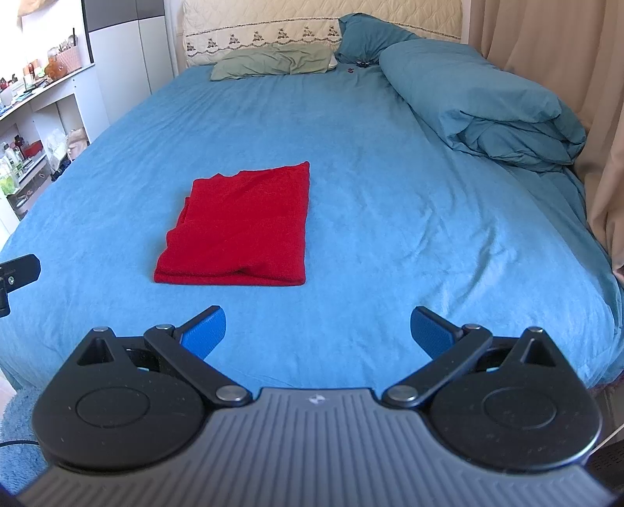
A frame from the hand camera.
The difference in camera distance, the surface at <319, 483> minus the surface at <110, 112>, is -991 millimeters.
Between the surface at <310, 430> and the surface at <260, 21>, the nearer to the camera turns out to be the surface at <310, 430>.
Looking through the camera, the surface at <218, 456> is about 41 millimeters away.
